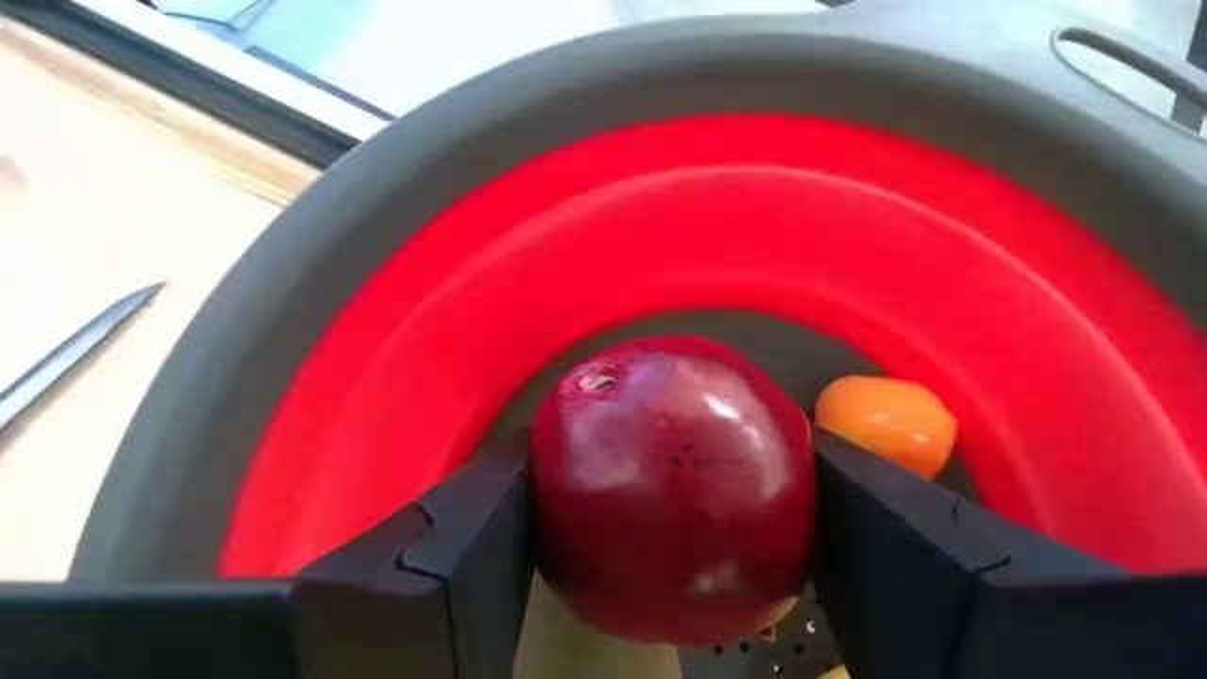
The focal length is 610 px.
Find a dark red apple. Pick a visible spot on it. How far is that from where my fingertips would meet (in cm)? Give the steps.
Where the fingertips would meet: pixel (675, 444), depth ≈ 10.9 cm
Dark red apple: pixel (670, 480), depth ≈ 8.2 cm
Forward = object depth - fingertip depth = 8.2 - 10.9 = -2.7 cm
Right of the fingertips ≈ -0.3 cm
Down from the fingertips ≈ 0.0 cm
Distance = sqrt(forward^2 + right^2 + down^2) = sqrt((-2.7)^2 + (-0.3)^2 + 0.0^2) = 2.7 cm
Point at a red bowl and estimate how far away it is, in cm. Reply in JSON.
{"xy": [568, 248], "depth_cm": 13.1}
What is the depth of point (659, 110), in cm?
11.5
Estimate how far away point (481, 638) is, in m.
0.070
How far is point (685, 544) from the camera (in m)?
0.082
